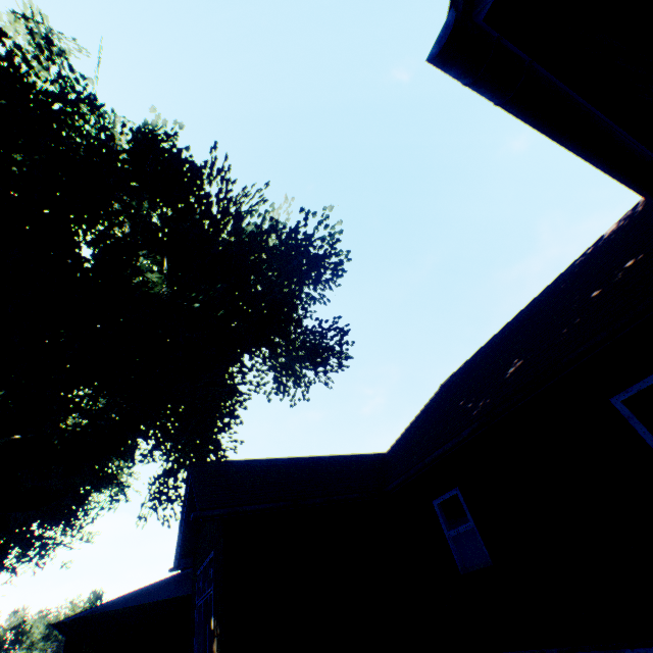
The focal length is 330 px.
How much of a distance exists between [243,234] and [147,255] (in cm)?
567

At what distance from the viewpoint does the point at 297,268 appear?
57.5 feet

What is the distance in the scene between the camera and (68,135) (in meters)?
14.8

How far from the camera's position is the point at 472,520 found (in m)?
7.50

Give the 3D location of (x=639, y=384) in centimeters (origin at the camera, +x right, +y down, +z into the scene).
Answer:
(499, 92, 521)

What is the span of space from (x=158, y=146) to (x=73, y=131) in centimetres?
372

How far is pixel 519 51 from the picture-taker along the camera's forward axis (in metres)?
2.11

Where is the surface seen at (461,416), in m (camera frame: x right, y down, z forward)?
(3.60, 2.40, 8.69)

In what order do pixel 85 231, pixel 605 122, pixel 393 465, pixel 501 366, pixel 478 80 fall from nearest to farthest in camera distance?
pixel 478 80 < pixel 605 122 < pixel 501 366 < pixel 393 465 < pixel 85 231

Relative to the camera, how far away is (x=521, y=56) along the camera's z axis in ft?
7.23

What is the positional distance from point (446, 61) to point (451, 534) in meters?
9.33

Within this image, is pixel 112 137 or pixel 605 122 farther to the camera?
pixel 112 137

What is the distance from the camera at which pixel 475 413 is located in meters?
7.87

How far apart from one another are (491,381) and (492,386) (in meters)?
0.47

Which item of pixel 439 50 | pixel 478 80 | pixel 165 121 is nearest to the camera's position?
pixel 439 50

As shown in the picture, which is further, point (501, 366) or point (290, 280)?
point (290, 280)

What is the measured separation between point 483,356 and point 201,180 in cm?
1442

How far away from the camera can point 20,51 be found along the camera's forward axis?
1198cm

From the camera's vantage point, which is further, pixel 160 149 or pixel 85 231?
pixel 160 149

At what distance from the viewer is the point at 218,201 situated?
16.9m

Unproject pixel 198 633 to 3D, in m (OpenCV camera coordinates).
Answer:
(-3.68, 8.82, 9.39)

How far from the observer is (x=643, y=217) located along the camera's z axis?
26.9 ft

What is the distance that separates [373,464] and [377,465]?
0.14 metres
